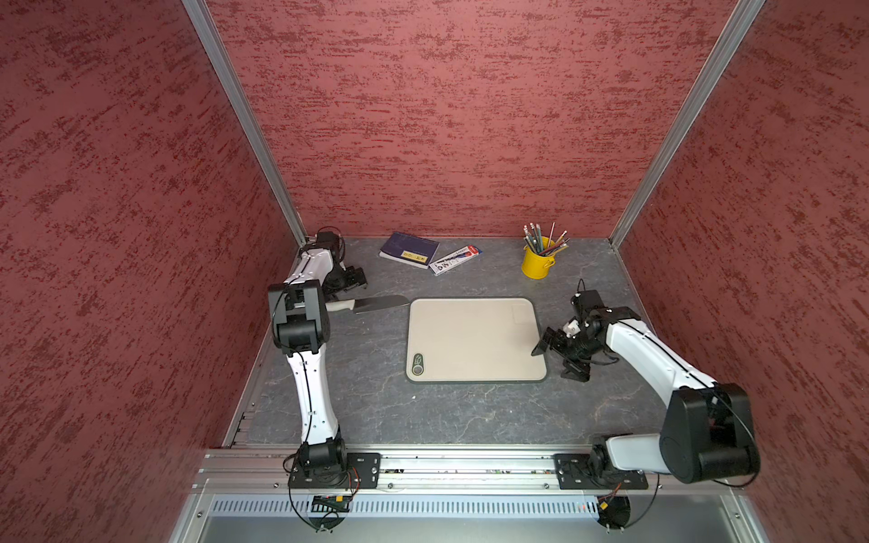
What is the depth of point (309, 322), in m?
0.609
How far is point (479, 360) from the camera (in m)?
0.926
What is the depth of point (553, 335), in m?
0.800
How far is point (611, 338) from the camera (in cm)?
60.6
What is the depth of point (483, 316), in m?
1.022
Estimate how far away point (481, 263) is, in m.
1.165
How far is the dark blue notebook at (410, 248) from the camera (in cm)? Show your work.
Physical span ~ 18.9 cm
Edges: (387, 240), (434, 256)
Span in the image = sqrt((434 - 387)**2 + (256 - 240)**2) = 50 px
Focal length ~ 330 px
Depth = focal length * physical span / span in the image = 330 * 18.9 / 50 = 124.7 cm
